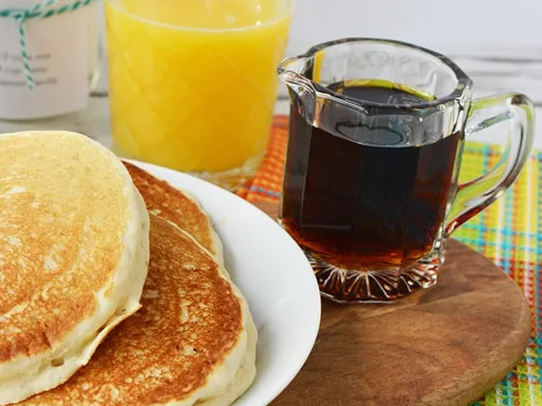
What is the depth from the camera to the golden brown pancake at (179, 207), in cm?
60.5
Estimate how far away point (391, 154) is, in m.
0.62
